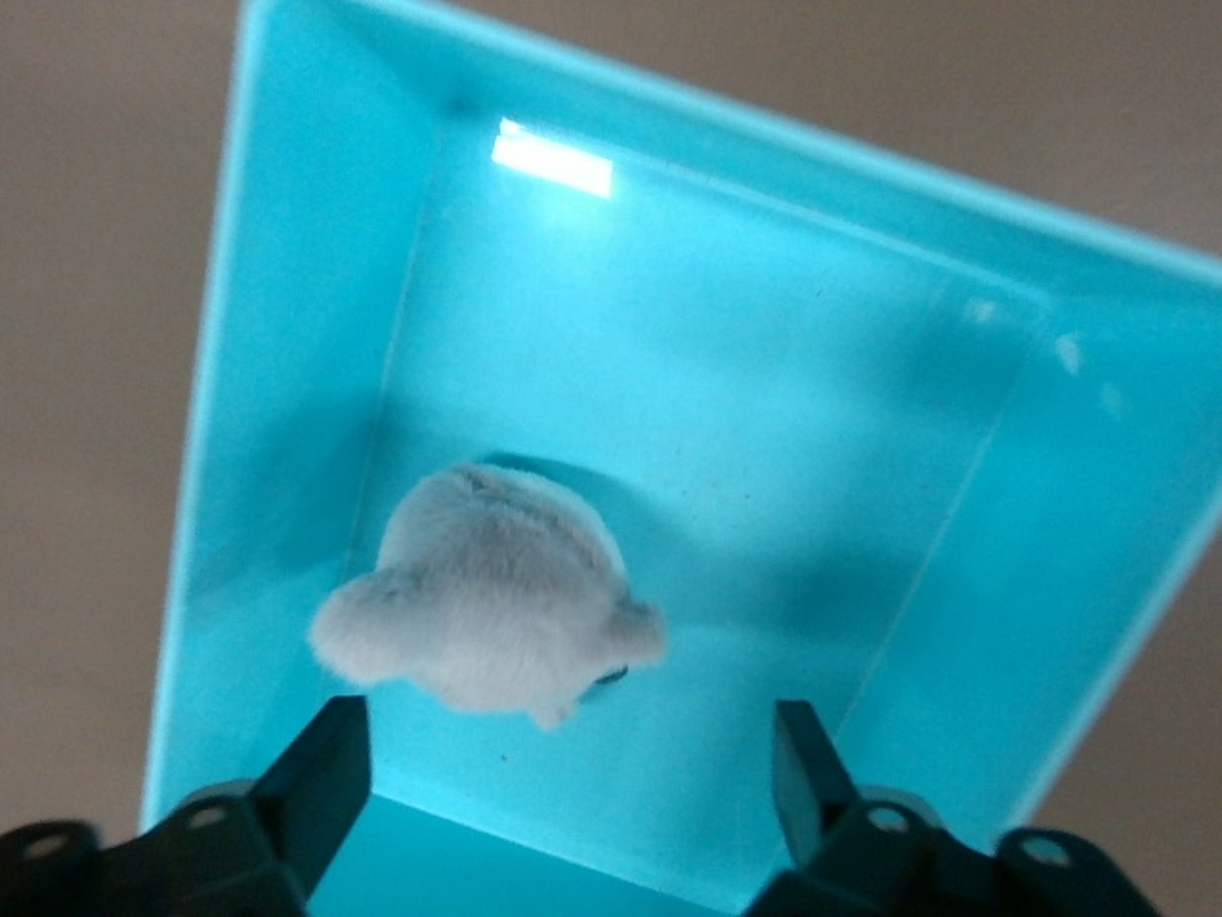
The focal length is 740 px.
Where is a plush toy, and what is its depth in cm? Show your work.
Pixel: (493, 602)
Edge pixels: (469, 710), (531, 474)
Apparent span = sqrt((531 - 469)^2 + (710 - 474)^2) = 244 px
True span ≈ 7.3 cm
Distance from the camera = focal length * true span / apparent span = 740 * 7.3 / 244 = 22.1 cm
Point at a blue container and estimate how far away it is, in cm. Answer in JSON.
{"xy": [884, 411], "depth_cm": 26.5}
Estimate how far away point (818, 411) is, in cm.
26.7
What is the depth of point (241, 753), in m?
0.272
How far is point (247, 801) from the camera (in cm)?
11.3
